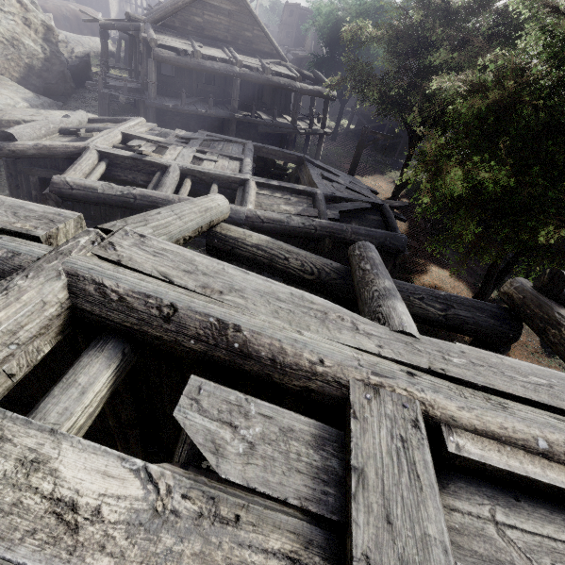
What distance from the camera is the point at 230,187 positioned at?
30.2 ft

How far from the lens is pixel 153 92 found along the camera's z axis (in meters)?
16.0

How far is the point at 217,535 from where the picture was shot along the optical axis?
1.15m

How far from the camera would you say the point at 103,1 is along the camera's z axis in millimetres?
46513

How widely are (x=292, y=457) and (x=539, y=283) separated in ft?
13.4

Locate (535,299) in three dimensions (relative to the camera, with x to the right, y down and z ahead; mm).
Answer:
(3093, 207, 3721)

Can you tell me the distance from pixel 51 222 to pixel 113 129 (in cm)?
996

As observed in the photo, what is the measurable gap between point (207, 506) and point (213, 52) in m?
21.2

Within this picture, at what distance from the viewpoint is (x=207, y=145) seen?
11499mm

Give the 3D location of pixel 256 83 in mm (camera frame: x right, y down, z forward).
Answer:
(-1764, -13225, 20049)

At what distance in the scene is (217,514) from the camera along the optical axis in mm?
1199

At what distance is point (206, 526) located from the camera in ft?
3.81

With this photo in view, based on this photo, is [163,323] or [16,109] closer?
[163,323]

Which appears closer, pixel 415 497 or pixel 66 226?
pixel 415 497

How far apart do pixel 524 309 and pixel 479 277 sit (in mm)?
13733

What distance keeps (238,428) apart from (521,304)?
406 cm

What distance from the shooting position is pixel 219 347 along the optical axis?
5.53ft

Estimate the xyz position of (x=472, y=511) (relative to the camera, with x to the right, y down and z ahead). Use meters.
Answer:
(0.87, 1.06, 1.40)

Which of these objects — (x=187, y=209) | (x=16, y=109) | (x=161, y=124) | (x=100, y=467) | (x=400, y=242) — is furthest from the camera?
(x=161, y=124)

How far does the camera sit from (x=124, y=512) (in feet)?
3.68

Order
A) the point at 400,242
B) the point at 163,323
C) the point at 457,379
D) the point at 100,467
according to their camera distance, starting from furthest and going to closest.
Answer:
the point at 400,242
the point at 457,379
the point at 163,323
the point at 100,467

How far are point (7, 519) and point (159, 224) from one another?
2.06m
